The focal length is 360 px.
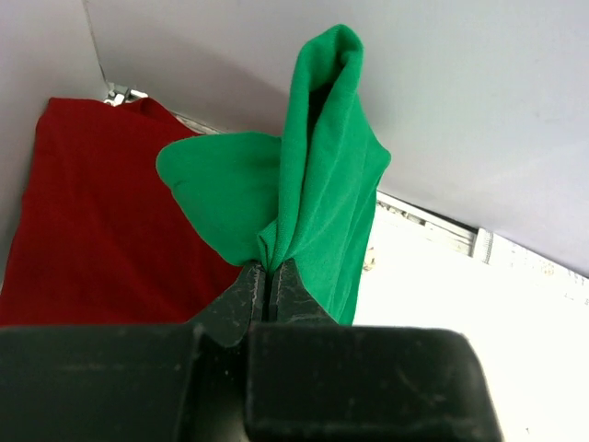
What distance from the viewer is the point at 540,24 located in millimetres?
194

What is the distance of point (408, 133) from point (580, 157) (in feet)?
0.444

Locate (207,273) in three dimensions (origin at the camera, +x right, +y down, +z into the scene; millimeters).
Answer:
(-67, 41, 301)

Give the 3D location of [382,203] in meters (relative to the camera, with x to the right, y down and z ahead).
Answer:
(0.111, -0.024, 0.423)

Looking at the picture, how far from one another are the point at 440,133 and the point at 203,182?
0.227 meters

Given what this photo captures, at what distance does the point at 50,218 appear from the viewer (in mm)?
267

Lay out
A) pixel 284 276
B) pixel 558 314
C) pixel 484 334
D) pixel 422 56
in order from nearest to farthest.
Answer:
pixel 284 276
pixel 422 56
pixel 484 334
pixel 558 314

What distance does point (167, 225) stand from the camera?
0.299 meters

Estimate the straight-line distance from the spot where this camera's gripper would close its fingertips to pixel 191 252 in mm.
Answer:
169

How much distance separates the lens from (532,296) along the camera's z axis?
44.1cm

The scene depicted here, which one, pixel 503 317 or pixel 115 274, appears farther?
pixel 503 317

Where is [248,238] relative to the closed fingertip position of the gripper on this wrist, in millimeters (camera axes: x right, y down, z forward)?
(-9, -12, -12)

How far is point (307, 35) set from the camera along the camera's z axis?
0.238m

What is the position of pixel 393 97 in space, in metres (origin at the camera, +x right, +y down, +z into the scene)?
(0.081, -0.097, 0.274)

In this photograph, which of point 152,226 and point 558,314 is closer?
point 152,226

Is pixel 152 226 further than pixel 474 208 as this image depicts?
No

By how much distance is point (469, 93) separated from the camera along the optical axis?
252mm

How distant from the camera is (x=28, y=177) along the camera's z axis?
0.910ft

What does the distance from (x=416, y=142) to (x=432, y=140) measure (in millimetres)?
14

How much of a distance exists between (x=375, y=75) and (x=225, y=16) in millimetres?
110

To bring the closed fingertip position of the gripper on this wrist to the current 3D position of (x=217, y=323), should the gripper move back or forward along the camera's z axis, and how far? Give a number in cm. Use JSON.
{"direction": "back", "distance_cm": 6.9}

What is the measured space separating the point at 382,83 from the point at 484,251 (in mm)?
288

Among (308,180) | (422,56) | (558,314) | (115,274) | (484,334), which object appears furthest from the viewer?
(558,314)

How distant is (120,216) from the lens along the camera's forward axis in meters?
0.286

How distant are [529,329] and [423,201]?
20.1 centimetres

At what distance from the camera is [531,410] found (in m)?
0.403

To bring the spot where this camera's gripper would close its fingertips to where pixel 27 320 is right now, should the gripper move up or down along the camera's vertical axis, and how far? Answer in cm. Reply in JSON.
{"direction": "down", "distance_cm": 5.0}
